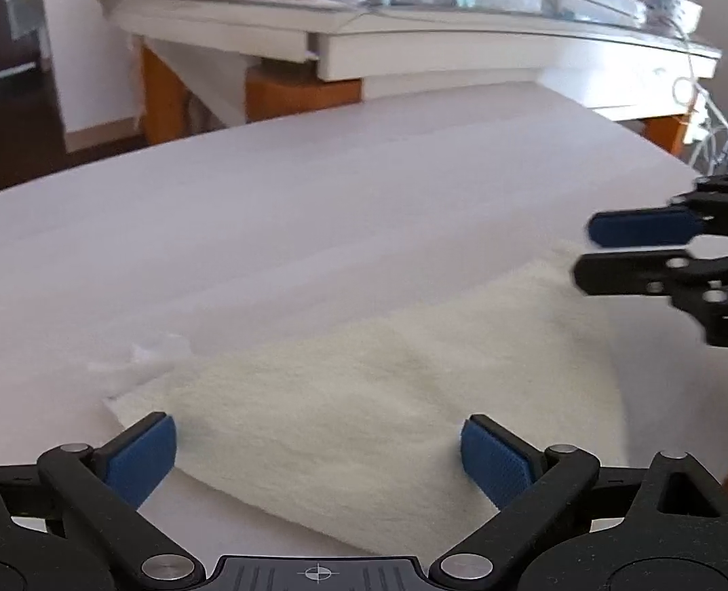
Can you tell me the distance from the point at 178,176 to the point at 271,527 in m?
0.240

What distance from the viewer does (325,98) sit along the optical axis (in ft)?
1.331

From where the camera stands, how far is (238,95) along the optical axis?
45.5 cm

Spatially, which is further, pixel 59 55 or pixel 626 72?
pixel 59 55

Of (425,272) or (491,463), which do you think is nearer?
(491,463)

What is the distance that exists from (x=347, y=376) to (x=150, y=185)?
19.8cm

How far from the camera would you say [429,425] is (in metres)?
0.176

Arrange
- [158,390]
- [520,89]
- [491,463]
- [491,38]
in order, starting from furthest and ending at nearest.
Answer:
1. [520,89]
2. [491,38]
3. [158,390]
4. [491,463]

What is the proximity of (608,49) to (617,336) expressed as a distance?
0.501 metres

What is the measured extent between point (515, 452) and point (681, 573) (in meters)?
0.060

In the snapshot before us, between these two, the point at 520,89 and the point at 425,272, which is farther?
the point at 520,89

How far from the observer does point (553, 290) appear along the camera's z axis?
24.2 cm

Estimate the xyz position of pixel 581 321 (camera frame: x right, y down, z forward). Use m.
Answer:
(0.106, 0.013, 0.230)

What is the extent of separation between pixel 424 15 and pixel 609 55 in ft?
1.112

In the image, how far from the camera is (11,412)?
0.542 feet

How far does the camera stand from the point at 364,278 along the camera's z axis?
24.8 centimetres

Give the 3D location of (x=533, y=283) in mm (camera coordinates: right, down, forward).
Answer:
(85, -6, 245)

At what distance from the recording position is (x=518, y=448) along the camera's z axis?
0.112 metres

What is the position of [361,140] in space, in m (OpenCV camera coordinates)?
(0.000, -0.116, 0.367)

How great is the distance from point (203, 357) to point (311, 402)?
0.178 ft

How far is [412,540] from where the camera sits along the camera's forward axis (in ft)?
0.475

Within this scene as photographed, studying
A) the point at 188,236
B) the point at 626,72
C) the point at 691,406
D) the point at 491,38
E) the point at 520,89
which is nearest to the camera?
the point at 691,406

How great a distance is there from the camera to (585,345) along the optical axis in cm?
21.9
